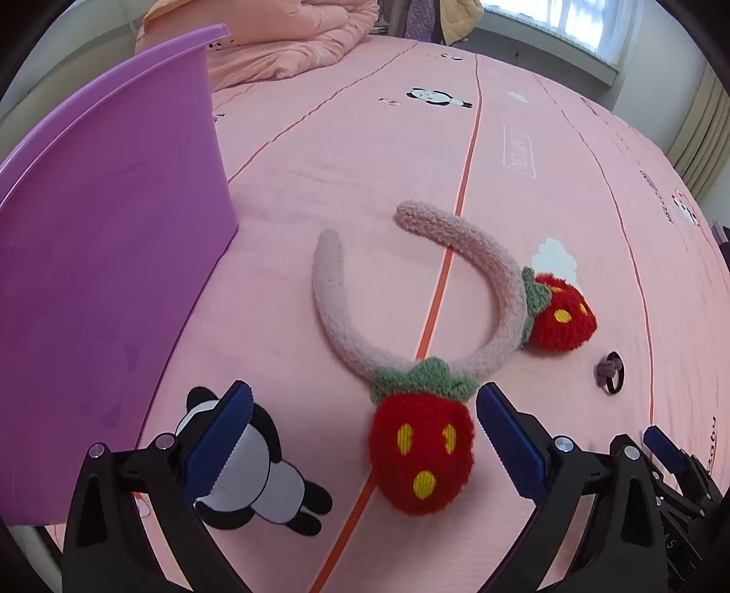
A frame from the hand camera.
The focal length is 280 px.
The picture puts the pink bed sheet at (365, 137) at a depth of 31.4 centimetres.
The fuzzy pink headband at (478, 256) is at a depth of 20.9 centimetres.
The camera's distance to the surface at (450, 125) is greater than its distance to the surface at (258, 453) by 19.6 centimetres.
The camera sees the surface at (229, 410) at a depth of 8.9 centimetres.
